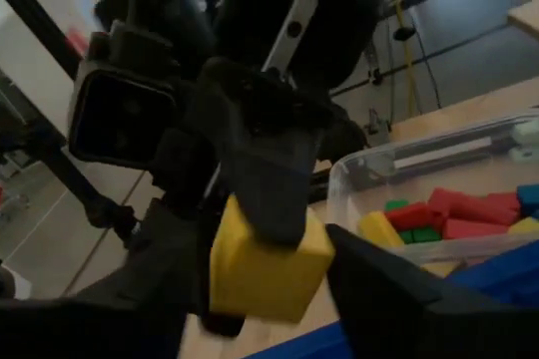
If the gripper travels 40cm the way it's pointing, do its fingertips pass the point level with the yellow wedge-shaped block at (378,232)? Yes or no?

yes

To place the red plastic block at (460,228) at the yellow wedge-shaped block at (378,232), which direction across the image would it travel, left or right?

left

